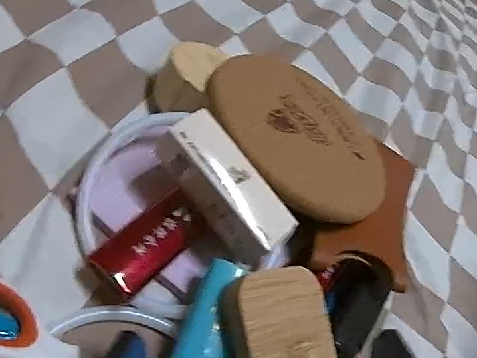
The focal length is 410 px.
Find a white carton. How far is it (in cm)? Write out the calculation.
Location: (232, 182)
Opposite edges: (173, 126), (274, 250)
Span in pixels = √((274 − 173)² + (250 − 126)²) = 160 px
Actual span ≈ 5.6 cm
Distance = focal length × actual span / span in pixels = 410 × 5.6 / 160 = 14.3 cm
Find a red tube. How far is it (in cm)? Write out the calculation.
Location: (145, 249)
Opposite edges: (130, 220), (166, 266)
Span in pixels = √((166 − 130)² + (266 − 220)²) = 58 px
Actual span ≈ 2.1 cm
Distance = focal length × actual span / span in pixels = 410 × 2.1 / 58 = 14.8 cm
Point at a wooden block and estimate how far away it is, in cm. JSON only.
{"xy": [286, 348], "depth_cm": 12.7}
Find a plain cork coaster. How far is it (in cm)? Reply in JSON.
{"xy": [293, 143], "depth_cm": 16.6}
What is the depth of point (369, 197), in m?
0.179
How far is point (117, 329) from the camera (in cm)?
13.6
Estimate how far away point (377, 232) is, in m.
0.179
